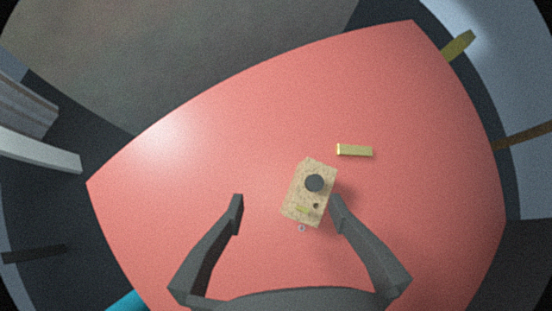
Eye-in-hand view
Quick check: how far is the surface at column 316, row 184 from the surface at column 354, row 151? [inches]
5
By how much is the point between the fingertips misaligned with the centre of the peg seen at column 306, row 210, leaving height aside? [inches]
1
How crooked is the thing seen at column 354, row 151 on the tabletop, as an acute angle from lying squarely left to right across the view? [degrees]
2
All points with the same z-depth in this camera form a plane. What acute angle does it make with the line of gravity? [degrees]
77
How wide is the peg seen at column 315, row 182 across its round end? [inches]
1
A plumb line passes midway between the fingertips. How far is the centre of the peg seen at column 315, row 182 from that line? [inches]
2
